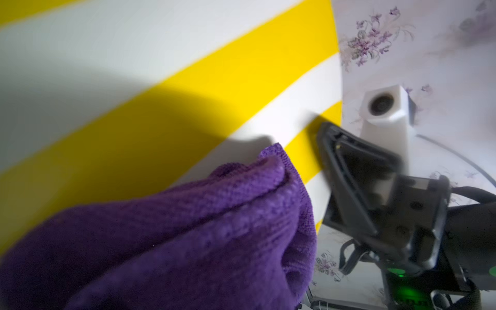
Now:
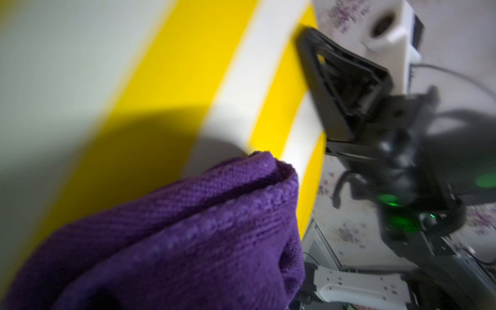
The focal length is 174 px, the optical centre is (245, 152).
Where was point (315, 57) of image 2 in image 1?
moved
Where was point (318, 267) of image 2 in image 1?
[301, 306]
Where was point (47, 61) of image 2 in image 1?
out of view
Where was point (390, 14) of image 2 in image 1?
moved
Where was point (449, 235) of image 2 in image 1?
out of view
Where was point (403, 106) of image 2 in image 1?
moved
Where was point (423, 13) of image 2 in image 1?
[438, 67]
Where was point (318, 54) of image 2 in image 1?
moved
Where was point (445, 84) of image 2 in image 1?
[446, 138]
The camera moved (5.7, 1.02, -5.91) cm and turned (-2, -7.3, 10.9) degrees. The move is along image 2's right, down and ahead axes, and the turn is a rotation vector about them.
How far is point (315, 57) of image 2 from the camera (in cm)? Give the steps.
Match in image 1: it moved, so can't triangulate
Depth by eye ≈ 11.2 cm
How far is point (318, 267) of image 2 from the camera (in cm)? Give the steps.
Match in image 1: (301, 306)
Lens distortion: small, but non-square pixels can throw off triangulation
Depth by eye ≈ 47.6 cm
